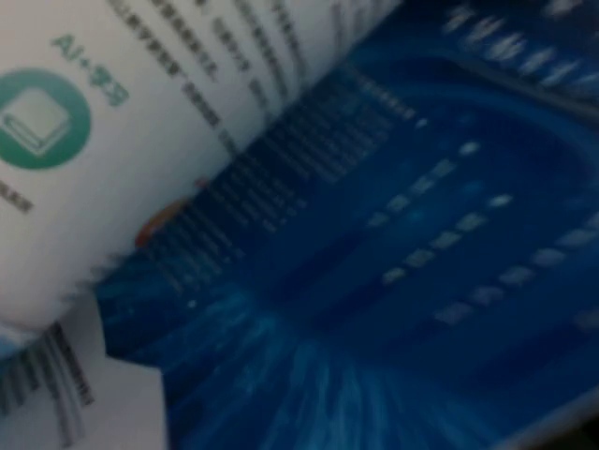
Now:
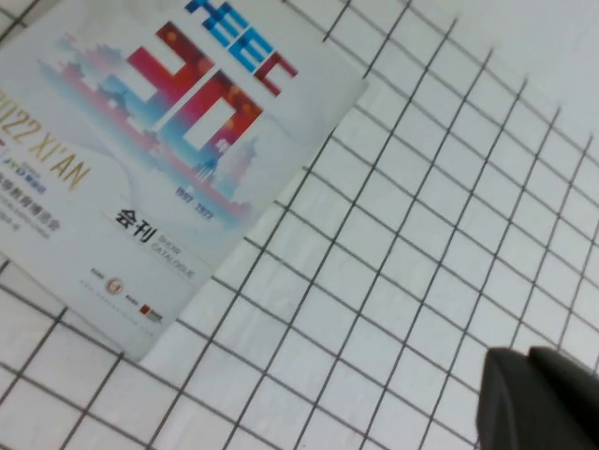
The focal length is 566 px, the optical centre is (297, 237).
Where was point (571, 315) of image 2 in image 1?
out of view
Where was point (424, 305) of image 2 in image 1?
out of view
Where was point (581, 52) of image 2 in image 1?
out of view
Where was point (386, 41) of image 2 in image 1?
out of view
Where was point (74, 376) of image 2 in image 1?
out of view
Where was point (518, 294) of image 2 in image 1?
out of view
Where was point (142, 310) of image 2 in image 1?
out of view
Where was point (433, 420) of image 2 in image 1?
out of view
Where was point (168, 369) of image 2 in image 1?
out of view
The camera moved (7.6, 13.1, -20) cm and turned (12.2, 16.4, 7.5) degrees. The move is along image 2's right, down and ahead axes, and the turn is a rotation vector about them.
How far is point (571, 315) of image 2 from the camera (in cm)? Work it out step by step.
Same point in image 1: out of view, so can't triangulate
Depth by eye: about 56.0 cm
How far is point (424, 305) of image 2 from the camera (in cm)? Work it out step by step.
Same point in image 1: out of view, so can't triangulate
Depth by eye: about 49.9 cm
